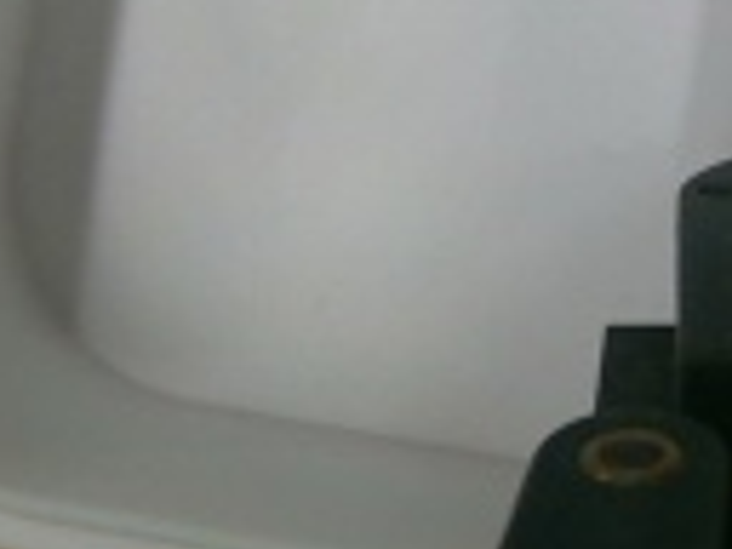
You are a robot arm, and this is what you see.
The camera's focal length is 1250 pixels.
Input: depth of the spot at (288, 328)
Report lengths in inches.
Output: 7.2 inches.
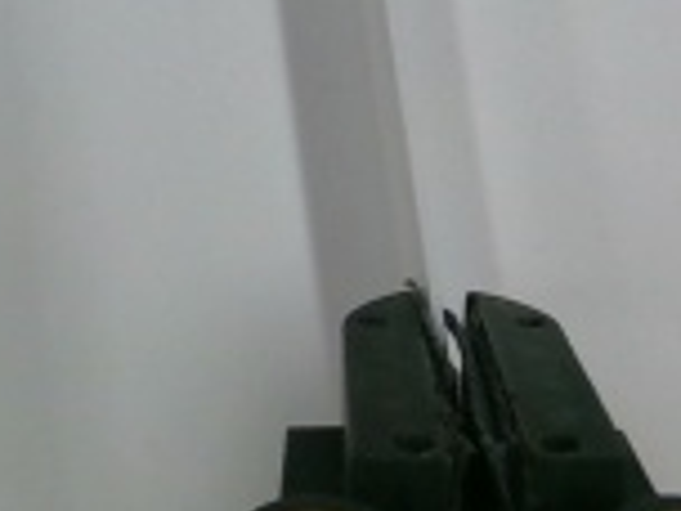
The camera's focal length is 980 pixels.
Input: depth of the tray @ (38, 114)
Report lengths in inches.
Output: 7.9 inches.
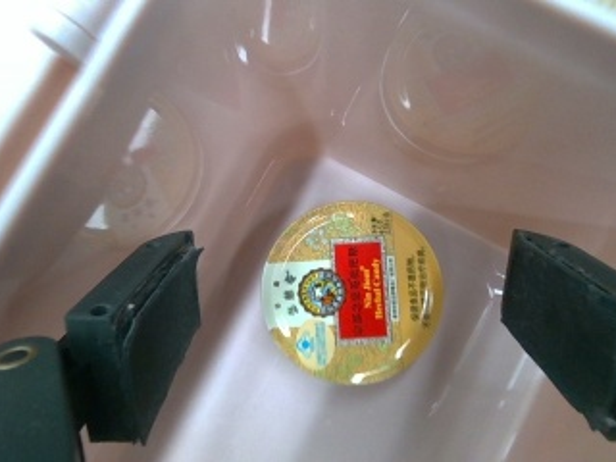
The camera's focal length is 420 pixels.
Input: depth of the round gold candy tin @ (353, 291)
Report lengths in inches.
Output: 6.4 inches.
